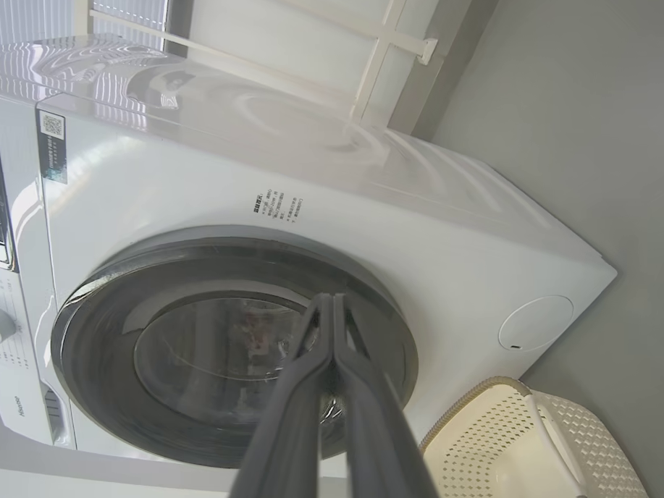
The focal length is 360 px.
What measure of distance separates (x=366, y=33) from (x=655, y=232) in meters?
0.84

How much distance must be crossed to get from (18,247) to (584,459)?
0.65 metres

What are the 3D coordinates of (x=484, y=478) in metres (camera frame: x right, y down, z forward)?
(0.251, 0.379, 0.579)

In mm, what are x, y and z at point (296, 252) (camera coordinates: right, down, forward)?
(-37, 4, 356)

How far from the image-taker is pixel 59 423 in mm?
533

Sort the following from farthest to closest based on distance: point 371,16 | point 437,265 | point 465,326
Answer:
point 371,16 → point 465,326 → point 437,265

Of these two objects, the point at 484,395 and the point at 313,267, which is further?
the point at 484,395

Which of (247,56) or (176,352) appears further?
(247,56)

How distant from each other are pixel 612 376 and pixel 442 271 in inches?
10.65

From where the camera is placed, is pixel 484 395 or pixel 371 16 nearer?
pixel 484 395

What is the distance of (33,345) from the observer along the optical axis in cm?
44.3

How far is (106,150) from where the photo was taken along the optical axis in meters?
0.32

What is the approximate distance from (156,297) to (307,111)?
384 mm

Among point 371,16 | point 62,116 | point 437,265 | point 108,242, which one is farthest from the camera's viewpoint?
point 371,16

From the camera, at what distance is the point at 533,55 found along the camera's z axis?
75.5 cm

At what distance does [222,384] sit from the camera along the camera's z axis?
57.8cm

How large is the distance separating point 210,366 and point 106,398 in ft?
0.48

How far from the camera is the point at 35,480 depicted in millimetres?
1398

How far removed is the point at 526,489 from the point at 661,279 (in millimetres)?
360

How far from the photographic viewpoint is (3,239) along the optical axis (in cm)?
35.8

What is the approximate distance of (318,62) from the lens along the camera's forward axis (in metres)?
1.02

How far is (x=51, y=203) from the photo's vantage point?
1.110 feet

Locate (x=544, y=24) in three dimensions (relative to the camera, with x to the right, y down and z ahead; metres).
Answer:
(0.454, -0.482, 0.741)
